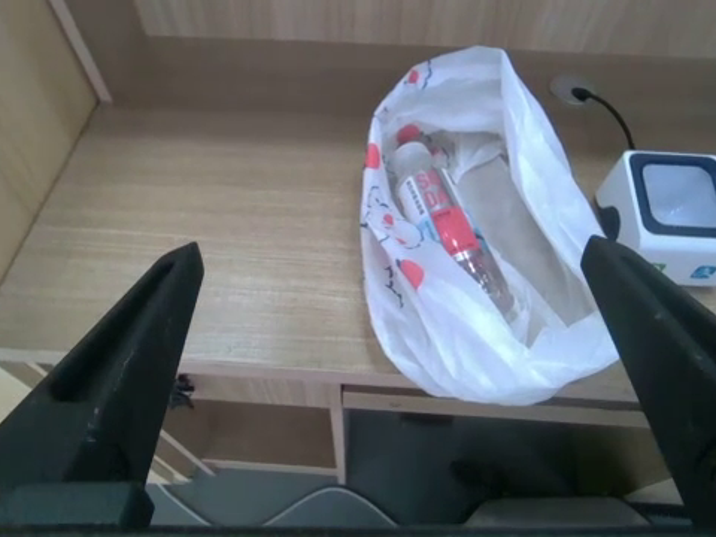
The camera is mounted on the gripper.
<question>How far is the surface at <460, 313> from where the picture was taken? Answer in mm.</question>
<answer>about 339 mm</answer>
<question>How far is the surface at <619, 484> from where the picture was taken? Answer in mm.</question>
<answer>about 832 mm</answer>
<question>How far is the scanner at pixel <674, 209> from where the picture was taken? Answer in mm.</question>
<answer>about 431 mm</answer>
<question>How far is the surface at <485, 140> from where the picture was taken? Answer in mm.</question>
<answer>about 532 mm</answer>
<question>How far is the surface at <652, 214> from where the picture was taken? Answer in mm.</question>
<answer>about 428 mm</answer>
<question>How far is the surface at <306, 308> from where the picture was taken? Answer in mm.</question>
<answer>about 425 mm</answer>
